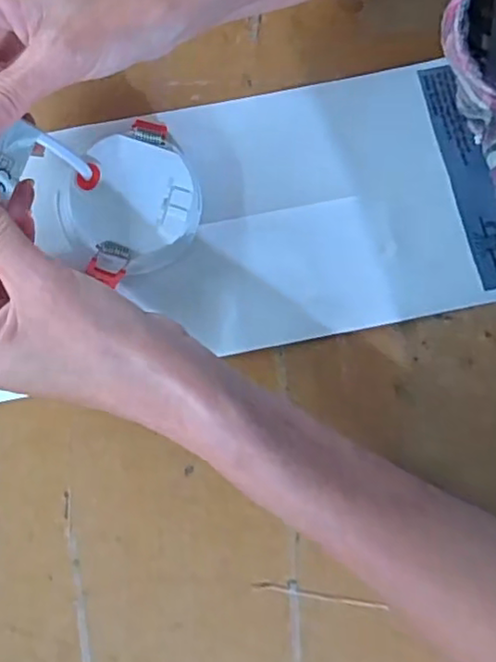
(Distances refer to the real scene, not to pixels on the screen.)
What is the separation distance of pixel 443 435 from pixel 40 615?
0.207m

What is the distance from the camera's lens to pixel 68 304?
0.220 m

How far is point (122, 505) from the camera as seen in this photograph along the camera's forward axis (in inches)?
12.44

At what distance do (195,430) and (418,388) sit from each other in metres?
0.145

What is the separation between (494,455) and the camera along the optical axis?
0.357 m

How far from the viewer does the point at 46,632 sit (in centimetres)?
30.9

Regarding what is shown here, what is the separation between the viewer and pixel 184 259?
1.049ft

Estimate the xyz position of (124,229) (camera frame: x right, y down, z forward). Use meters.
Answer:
(-0.058, -0.048, 0.283)

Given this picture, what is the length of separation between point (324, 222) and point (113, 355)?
0.153m

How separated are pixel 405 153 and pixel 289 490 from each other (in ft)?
0.616

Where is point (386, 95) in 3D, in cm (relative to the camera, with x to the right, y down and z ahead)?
(7.3, -12.9, 34.2)

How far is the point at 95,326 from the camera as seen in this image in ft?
0.733

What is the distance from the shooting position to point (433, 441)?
34.9cm

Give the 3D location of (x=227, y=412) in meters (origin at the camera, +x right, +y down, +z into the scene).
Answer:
(-0.010, 0.026, 0.243)

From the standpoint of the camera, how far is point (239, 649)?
1.085 ft

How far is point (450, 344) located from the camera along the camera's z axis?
0.350 meters
